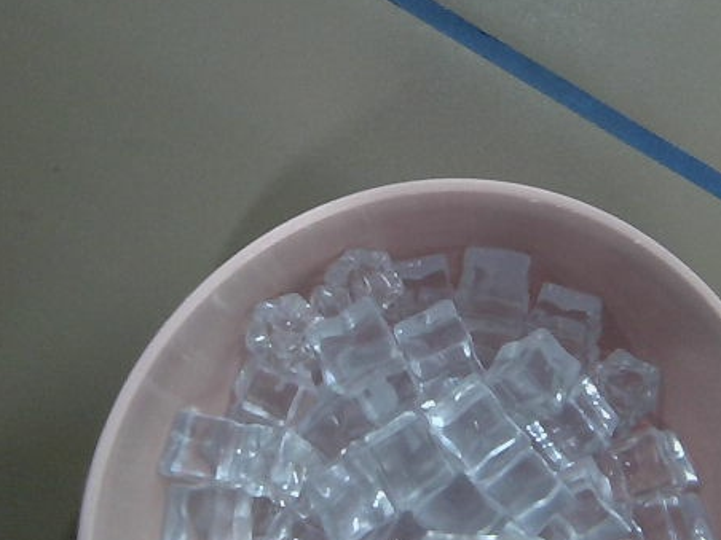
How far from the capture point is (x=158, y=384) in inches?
8.43

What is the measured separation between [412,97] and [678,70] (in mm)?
118

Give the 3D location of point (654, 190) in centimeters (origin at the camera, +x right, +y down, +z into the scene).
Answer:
(12.6, -3.4, 30.8)

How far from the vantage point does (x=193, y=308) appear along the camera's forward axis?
0.20 m

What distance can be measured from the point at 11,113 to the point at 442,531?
0.23 m

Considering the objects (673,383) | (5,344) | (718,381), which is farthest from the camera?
(5,344)

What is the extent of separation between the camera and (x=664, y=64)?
309 mm

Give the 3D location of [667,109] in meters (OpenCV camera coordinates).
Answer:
(0.133, -0.070, 0.309)

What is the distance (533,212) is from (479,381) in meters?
0.06

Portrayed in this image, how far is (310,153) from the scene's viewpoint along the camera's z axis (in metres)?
0.30

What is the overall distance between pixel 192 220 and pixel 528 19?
6.47 inches

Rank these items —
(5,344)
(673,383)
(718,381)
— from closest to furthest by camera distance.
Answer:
1. (718,381)
2. (673,383)
3. (5,344)

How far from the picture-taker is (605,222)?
0.21m

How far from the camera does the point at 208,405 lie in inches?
9.88

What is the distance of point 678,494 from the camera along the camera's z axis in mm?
251

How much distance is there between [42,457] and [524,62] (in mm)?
249

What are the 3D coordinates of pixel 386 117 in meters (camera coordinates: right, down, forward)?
(0.011, -0.064, 0.303)

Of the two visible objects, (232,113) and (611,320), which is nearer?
(611,320)

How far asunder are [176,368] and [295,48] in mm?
148

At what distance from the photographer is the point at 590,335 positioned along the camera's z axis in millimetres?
257

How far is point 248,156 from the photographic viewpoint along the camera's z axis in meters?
0.30

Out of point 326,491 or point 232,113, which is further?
point 232,113

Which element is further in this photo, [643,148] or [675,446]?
[643,148]
